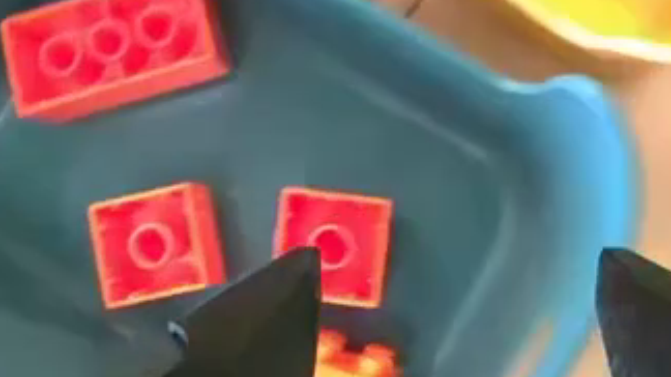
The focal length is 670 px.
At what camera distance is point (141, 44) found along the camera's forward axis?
222 mm

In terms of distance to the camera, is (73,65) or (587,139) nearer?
(587,139)

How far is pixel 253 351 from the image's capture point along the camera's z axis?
73mm

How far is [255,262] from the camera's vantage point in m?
0.228

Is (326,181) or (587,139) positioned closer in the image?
(587,139)

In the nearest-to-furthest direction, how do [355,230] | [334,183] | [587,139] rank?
[587,139]
[355,230]
[334,183]

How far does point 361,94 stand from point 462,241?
0.059 metres

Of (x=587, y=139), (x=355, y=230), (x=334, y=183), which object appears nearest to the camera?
(x=587, y=139)

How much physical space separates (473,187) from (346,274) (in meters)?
0.051

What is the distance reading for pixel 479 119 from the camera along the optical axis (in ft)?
0.670

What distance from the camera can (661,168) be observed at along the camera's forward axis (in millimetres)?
211

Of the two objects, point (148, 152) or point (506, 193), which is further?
point (148, 152)

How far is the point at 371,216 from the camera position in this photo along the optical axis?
0.203 m

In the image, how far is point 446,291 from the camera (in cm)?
21.7

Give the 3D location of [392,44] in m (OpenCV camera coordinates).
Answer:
(0.017, -0.041, 0.191)

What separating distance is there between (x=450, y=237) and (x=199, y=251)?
0.079 meters

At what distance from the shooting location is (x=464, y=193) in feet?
0.713

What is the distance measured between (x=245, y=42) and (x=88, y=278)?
96 millimetres

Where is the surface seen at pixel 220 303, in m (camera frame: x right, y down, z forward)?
(-0.014, 0.014, 0.084)

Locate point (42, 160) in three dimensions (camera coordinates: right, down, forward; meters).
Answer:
(-0.099, -0.010, 0.240)

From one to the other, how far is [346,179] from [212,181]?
0.149 feet

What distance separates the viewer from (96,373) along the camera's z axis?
0.718 ft

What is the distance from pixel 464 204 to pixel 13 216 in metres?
0.153
